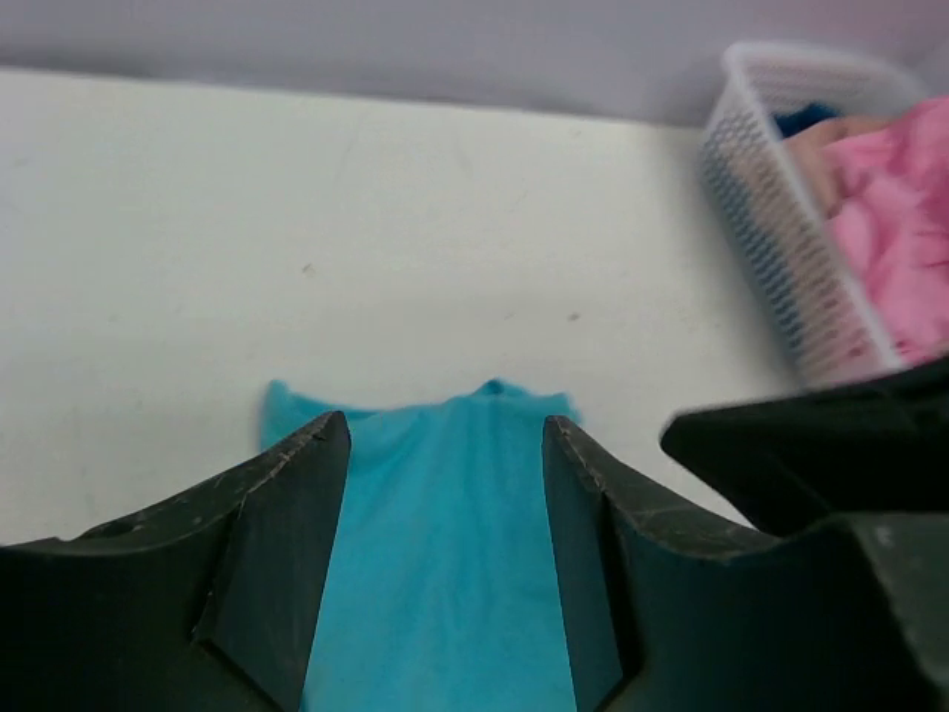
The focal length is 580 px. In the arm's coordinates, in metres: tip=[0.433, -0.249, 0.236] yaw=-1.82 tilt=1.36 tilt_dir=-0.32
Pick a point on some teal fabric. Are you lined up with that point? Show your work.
Teal fabric: at (439, 611)
Where the gripper would land, going straight down: (333, 552)
Offset right in the image ≈ 0.061 m
Offset up in the image ≈ -0.031 m
Image right, in the arm's axes = (cos(yaw), sin(yaw)) = (cos(-1.82), sin(-1.82)) = (-0.247, -0.969)
Image up, in the arm's axes = (-sin(yaw), cos(yaw)) = (0.969, -0.247)
Move = offset right * image right + offset up * image up = 0.061 * (-0.247, -0.969) + (-0.031) * (0.969, -0.247) = (-0.045, -0.051) m
Target = tip + move = (0.433, -0.249) + (-0.045, -0.051) = (0.388, -0.300) m
Length of the move = sqrt((-0.045)^2 + (-0.051)^2) = 0.068 m
Lined up (within 0.02 m)? 0.068 >= 0.02, so no
